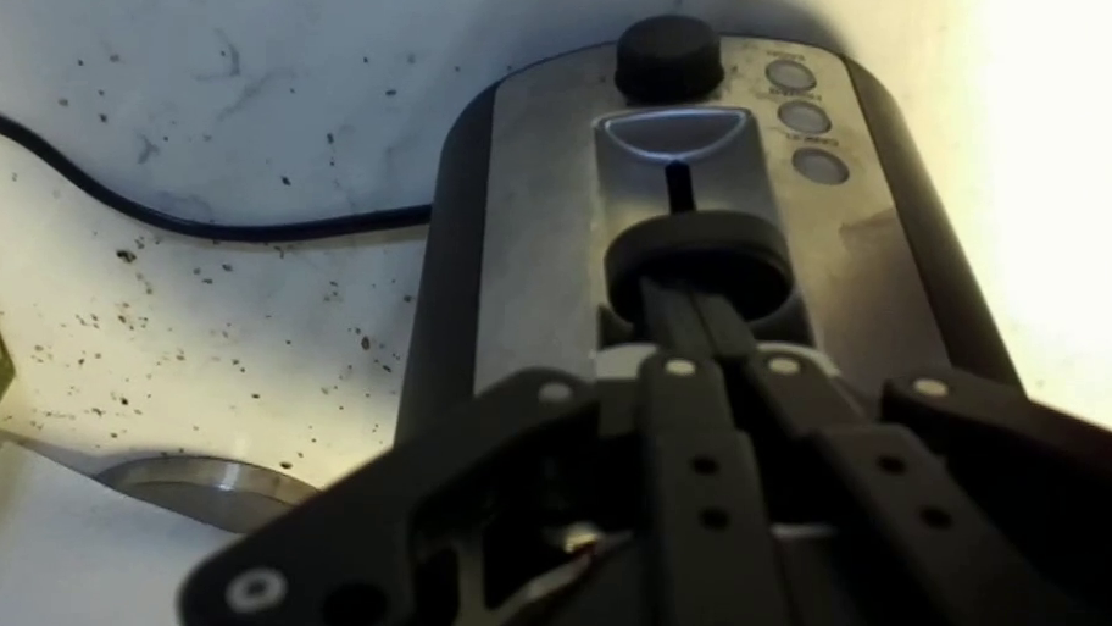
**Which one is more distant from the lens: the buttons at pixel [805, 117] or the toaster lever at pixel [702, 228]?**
It would be the buttons.

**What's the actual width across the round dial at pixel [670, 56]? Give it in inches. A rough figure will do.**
1 in wide.

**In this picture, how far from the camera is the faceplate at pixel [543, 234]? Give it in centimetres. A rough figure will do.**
The faceplate at pixel [543, 234] sits about 21 cm away.

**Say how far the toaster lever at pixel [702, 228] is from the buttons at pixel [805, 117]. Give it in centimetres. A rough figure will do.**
I get 7 cm.

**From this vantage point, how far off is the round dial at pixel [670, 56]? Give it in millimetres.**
I'd estimate 232 mm.

